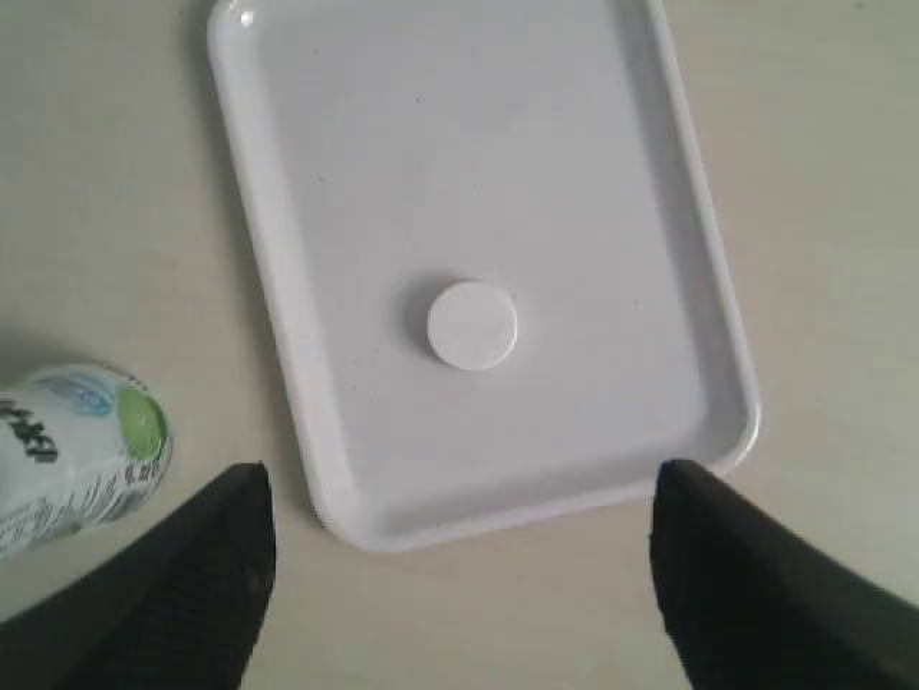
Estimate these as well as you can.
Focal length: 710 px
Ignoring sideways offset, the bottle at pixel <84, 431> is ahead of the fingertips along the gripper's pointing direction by 11.8 cm.
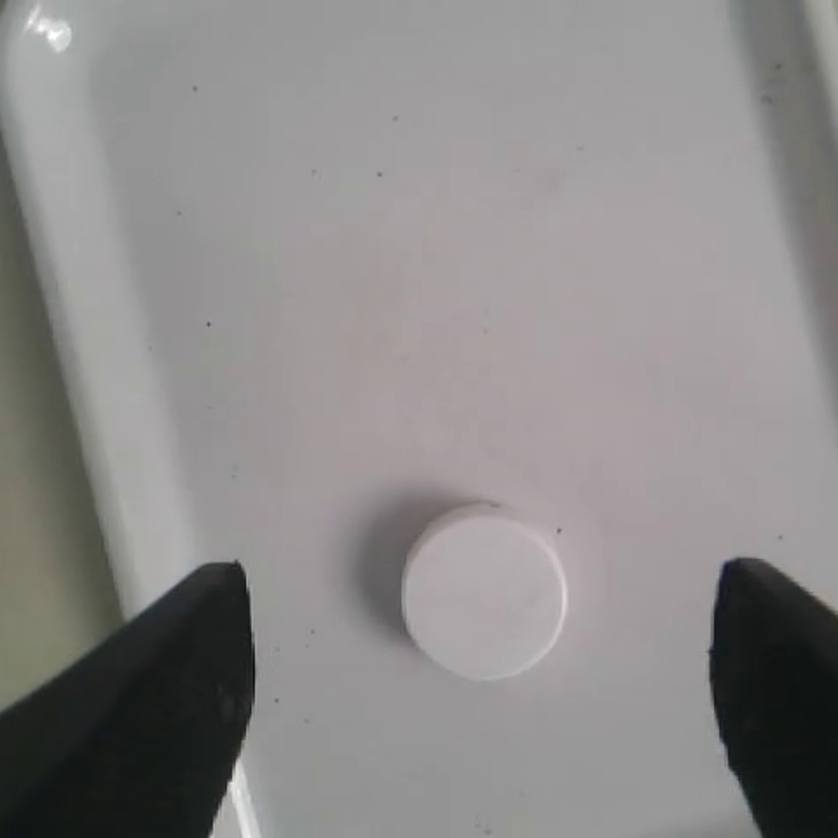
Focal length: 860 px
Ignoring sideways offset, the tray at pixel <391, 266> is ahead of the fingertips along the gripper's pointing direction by 11.0 cm.
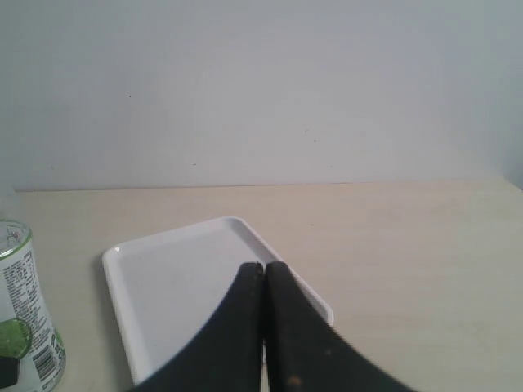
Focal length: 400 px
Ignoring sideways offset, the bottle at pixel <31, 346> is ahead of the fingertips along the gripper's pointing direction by 14.2 cm.
